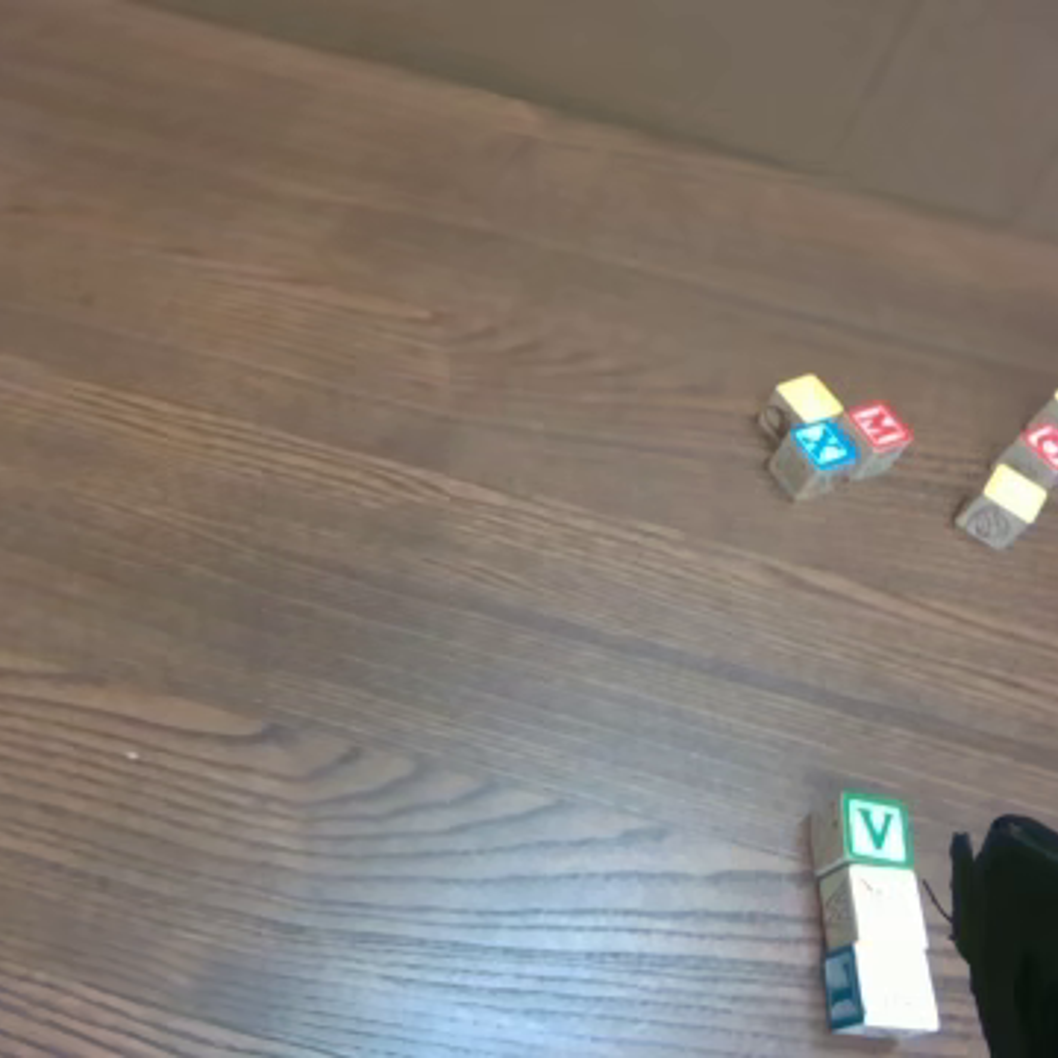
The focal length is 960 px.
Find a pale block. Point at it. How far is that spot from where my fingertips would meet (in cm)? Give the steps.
Where the fingertips would meet: pixel (446, 869), depth ≈ 9.5 cm
Pale block: pixel (877, 974), depth ≈ 37.3 cm
Ahead = object depth - fingertip depth = 37.3 - 9.5 = 27.8 cm
Right of the fingertips ≈ 16.7 cm
Down from the fingertips ≈ 14.1 cm
Distance = sqrt(ahead^2 + right^2 + down^2) = sqrt(27.8^2 + 16.7^2 + 14.1^2) = 35.4 cm
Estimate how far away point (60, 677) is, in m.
0.425
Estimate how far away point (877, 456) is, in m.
0.545
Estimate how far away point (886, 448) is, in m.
0.539
